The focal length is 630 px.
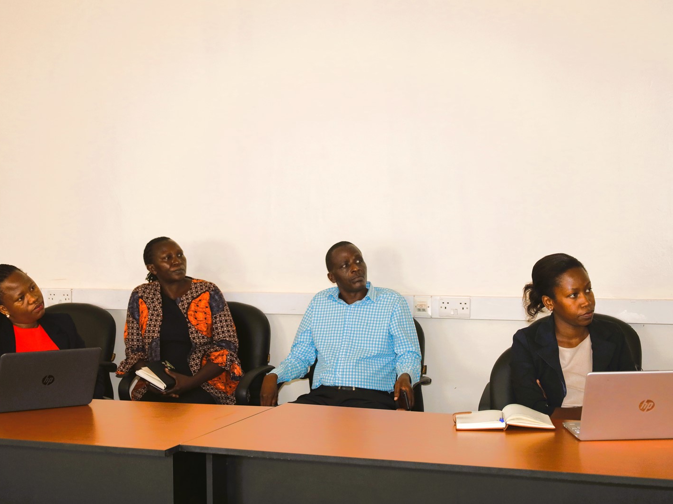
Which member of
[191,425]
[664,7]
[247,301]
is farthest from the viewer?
[247,301]

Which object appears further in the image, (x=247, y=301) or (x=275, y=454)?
(x=247, y=301)

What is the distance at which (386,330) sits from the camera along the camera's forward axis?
311 cm

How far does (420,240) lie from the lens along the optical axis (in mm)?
3410

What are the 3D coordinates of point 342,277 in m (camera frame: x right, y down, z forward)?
(0.03, 0.13, 3.15)

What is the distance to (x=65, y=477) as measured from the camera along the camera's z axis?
1.89 metres

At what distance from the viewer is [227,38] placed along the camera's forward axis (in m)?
3.72

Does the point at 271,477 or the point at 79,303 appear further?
the point at 79,303

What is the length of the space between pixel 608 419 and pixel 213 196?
8.62 ft

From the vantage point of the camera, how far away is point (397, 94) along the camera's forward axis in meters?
3.44

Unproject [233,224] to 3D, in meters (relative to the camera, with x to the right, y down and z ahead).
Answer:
(-0.61, -0.16, 3.73)

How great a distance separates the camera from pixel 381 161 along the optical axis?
3462 millimetres

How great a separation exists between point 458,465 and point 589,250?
1942 millimetres

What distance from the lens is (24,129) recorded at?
4.09m

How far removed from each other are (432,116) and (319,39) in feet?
2.60

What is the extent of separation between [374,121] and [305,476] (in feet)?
7.19

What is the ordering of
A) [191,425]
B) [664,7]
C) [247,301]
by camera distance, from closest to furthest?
[191,425] < [664,7] < [247,301]

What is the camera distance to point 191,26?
3.79 meters

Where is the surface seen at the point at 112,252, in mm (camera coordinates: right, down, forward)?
(-1398, 6, 3934)

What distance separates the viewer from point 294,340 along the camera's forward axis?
3.36 m

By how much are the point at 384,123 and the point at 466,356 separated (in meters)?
1.34

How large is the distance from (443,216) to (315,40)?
4.05 ft

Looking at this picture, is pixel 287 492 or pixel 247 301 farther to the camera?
pixel 247 301
